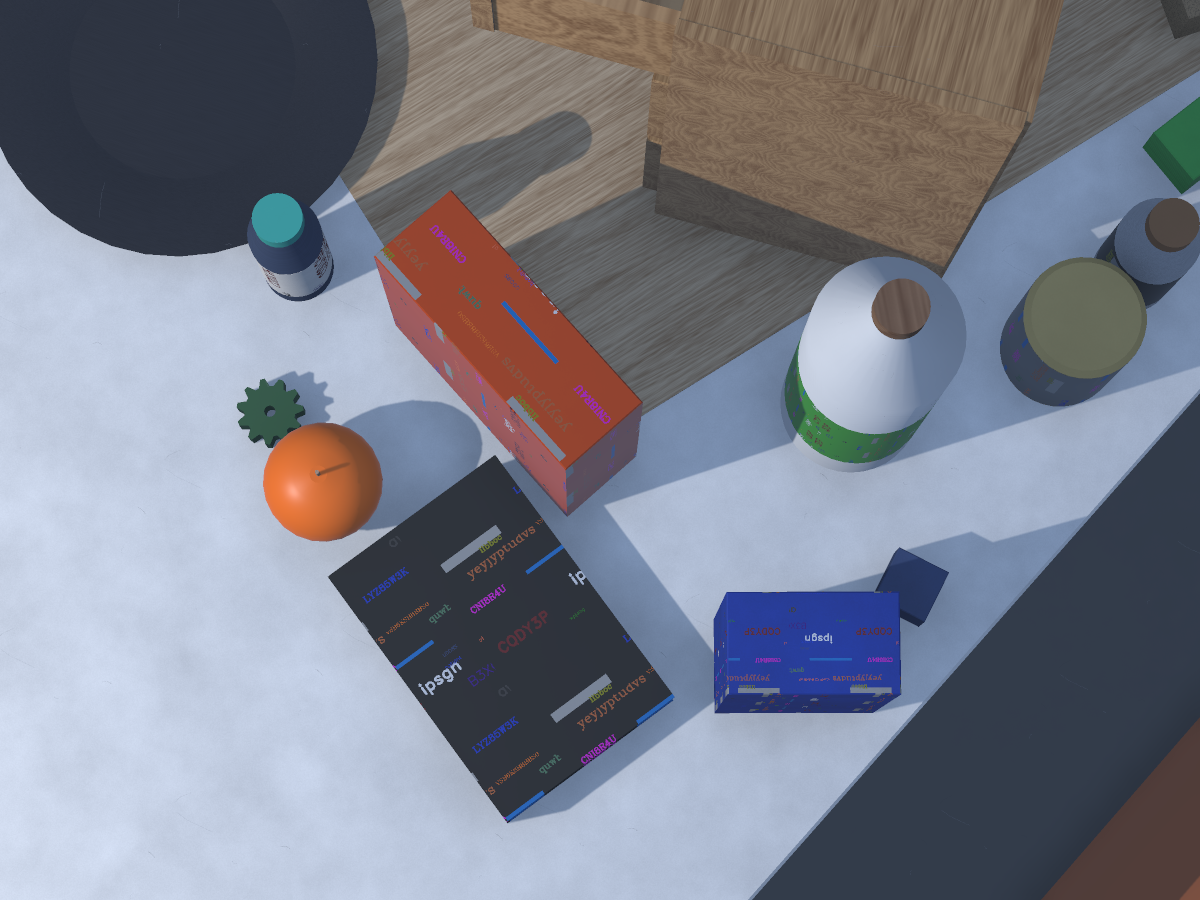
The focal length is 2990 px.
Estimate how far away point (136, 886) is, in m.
1.84
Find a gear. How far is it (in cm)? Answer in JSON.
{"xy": [265, 404], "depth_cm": 187.2}
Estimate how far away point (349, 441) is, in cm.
182.7
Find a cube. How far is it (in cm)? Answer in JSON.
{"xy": [912, 584], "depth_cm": 183.9}
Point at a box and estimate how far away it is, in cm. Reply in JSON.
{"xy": [510, 353], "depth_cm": 168.3}
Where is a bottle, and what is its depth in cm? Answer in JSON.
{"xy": [871, 363], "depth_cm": 162.3}
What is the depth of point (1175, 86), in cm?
192.3
